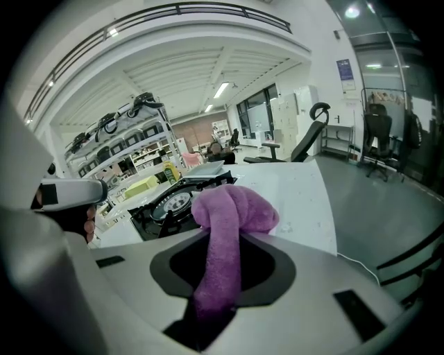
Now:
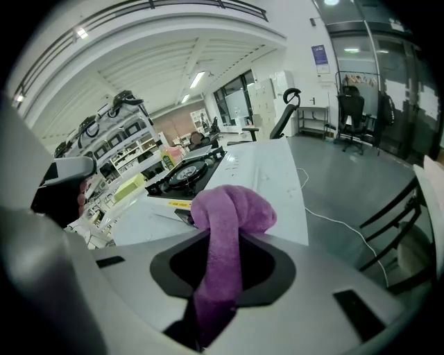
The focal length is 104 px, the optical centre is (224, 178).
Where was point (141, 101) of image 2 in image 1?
[161, 105]
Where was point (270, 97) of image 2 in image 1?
[293, 112]
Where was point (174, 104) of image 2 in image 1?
[197, 112]
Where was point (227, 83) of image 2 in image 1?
[250, 96]
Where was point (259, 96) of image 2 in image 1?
[281, 110]
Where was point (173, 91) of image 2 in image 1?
[197, 99]
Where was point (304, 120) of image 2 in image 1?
[327, 139]
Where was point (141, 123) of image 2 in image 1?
[159, 127]
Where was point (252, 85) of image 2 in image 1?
[275, 100]
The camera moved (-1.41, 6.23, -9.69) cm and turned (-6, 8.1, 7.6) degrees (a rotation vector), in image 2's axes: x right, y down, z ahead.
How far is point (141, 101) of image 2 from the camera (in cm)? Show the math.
Match in image 1: (161, 105)
Lens distortion: too large to triangulate
Depth ≈ 90.0 cm
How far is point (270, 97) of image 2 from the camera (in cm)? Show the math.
Match in image 1: (293, 112)
Lens distortion: too large to triangulate
Depth ≈ 224.9 cm
